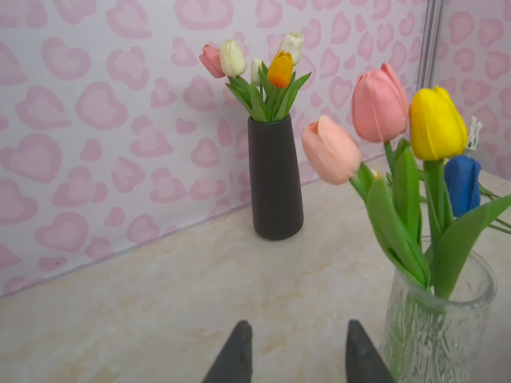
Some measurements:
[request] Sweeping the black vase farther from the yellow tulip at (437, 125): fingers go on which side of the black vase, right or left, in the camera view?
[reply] right
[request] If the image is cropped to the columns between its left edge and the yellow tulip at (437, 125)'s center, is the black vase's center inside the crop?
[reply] yes
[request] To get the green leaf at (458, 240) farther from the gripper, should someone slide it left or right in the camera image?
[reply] right
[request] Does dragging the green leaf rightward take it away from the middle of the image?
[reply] yes
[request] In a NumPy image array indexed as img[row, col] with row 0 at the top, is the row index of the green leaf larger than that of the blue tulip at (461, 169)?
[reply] yes
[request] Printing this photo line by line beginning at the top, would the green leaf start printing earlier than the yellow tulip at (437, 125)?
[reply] no
